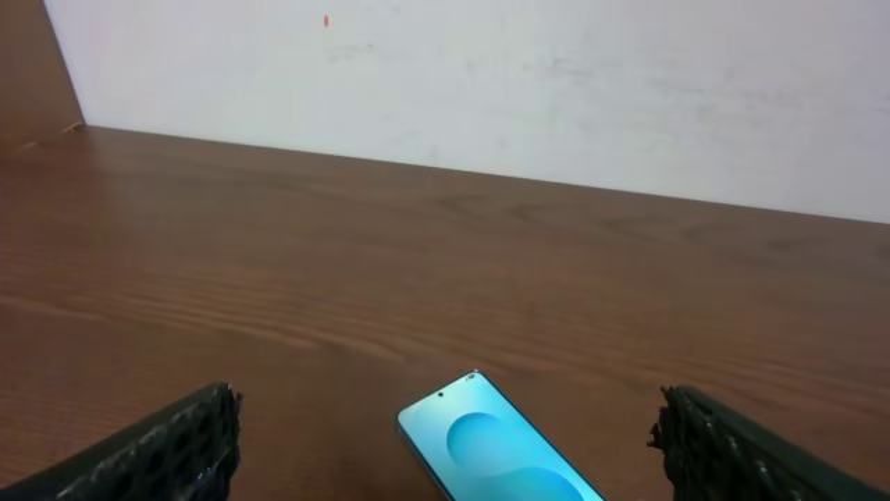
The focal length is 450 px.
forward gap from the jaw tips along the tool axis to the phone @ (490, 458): 106 mm
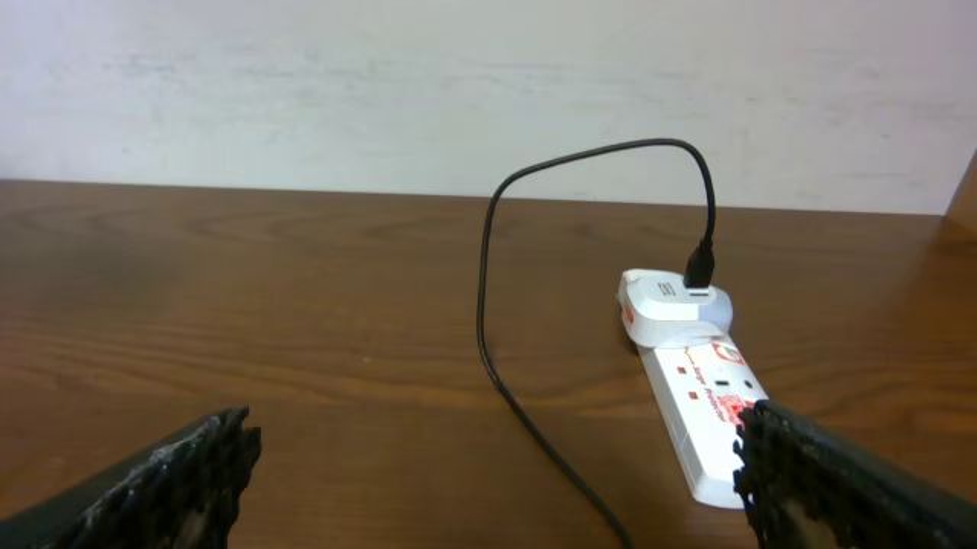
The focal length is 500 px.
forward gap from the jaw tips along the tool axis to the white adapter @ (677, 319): 214 mm
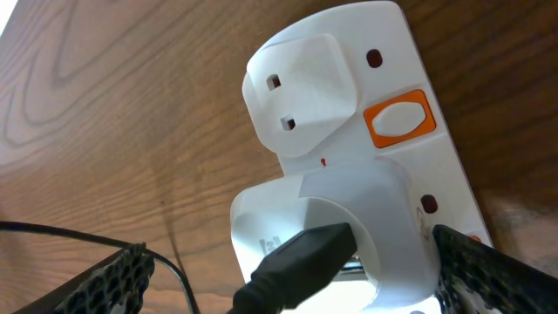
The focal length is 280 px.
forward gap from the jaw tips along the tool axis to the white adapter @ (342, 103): 31 mm
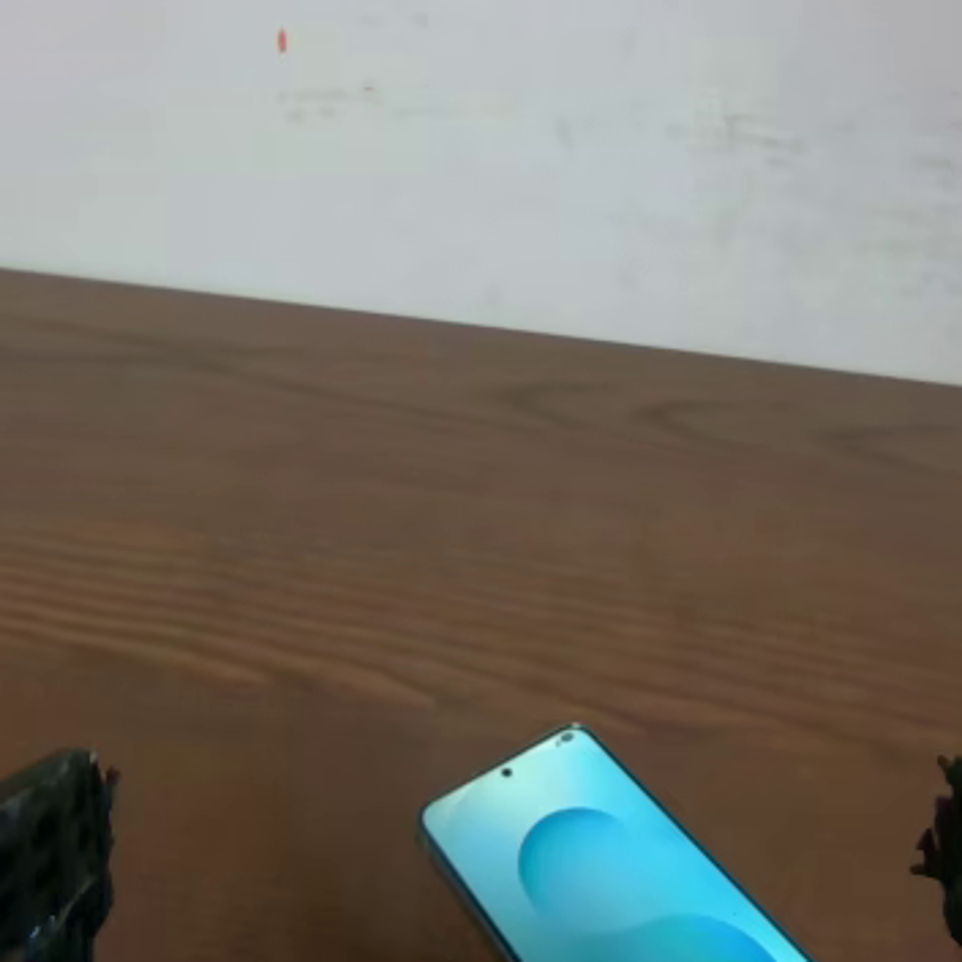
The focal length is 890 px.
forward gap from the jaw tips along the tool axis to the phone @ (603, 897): 106 mm
